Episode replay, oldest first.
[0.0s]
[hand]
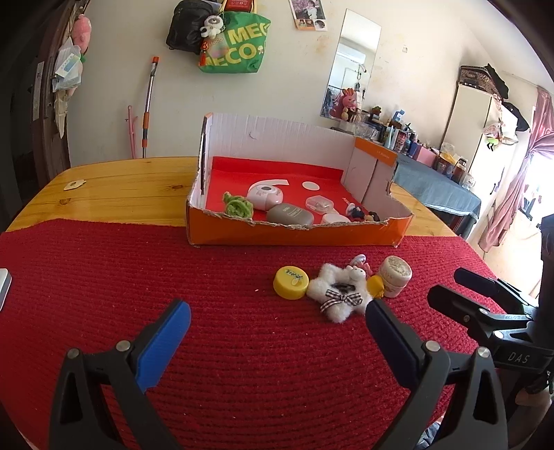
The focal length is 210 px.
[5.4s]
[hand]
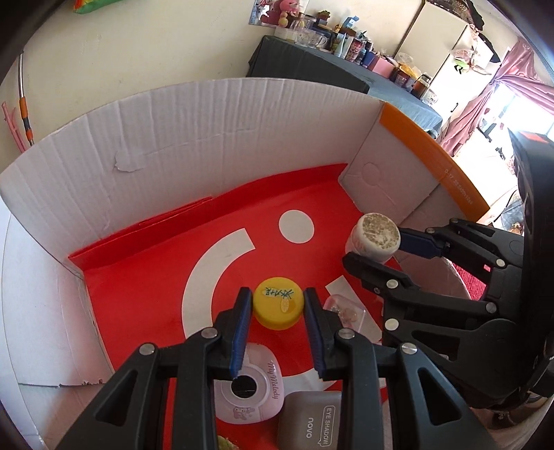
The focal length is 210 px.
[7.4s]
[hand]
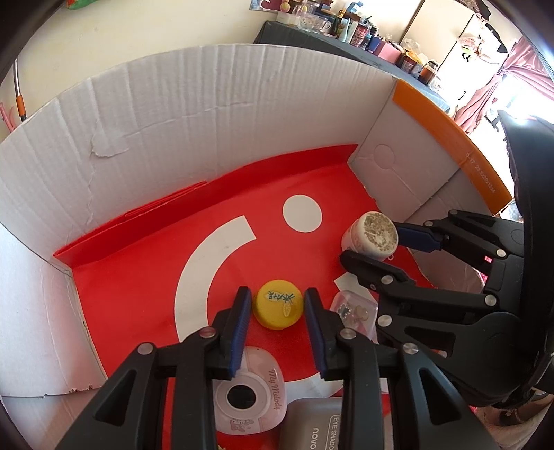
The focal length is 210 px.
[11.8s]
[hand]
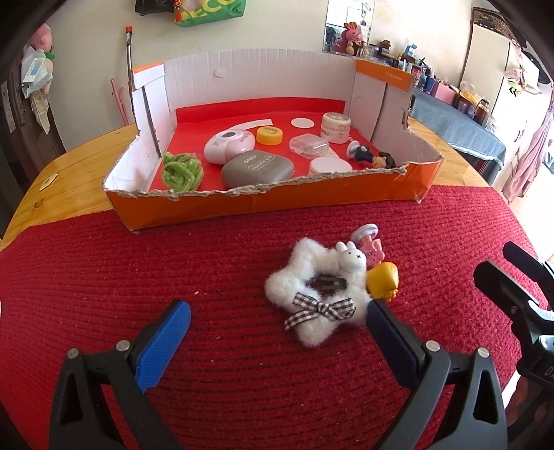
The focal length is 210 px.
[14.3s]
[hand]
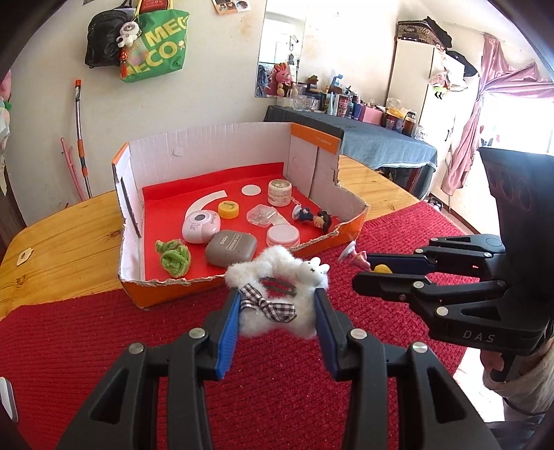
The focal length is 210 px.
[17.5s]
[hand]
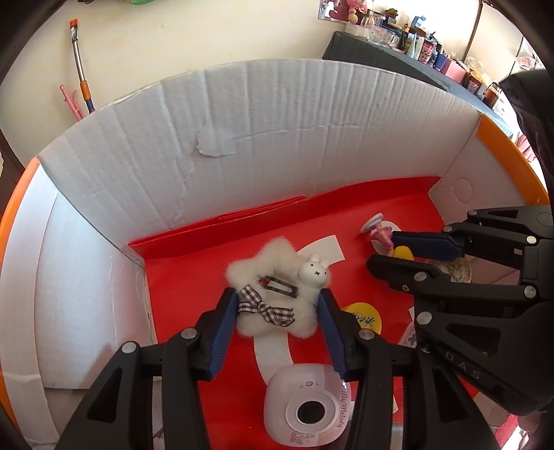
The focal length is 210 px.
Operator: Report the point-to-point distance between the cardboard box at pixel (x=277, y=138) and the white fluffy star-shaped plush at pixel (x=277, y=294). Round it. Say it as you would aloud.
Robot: eight centimetres
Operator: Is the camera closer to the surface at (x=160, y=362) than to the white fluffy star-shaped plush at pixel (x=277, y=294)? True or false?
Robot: true
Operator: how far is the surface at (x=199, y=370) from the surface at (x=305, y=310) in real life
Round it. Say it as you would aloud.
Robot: seven centimetres
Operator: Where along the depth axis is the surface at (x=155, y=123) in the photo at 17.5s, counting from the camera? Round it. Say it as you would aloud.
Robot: six centimetres
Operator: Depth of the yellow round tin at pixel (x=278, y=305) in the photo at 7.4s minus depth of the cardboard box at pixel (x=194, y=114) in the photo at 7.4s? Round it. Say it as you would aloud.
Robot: three centimetres
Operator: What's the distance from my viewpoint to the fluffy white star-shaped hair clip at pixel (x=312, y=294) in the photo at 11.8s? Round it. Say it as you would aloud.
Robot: eleven centimetres
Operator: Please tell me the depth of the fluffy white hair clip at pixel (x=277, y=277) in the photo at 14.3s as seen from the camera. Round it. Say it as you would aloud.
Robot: thirteen centimetres
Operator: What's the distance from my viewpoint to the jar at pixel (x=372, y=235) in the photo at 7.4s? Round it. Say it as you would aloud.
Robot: thirteen centimetres
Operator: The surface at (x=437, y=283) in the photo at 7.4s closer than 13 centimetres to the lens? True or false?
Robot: false
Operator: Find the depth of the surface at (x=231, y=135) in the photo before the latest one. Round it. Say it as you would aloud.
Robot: thirty-one centimetres
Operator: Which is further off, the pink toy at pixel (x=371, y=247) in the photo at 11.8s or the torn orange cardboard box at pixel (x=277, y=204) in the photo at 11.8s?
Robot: the torn orange cardboard box
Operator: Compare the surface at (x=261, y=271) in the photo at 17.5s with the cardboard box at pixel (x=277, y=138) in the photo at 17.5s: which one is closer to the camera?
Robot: the cardboard box at pixel (x=277, y=138) in the photo at 17.5s
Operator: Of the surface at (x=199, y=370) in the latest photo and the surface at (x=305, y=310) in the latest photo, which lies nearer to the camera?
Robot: the surface at (x=199, y=370) in the latest photo
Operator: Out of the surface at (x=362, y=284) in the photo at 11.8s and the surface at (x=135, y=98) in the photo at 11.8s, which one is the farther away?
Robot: the surface at (x=135, y=98) in the photo at 11.8s
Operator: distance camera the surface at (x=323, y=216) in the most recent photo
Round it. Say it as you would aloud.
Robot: fifteen centimetres
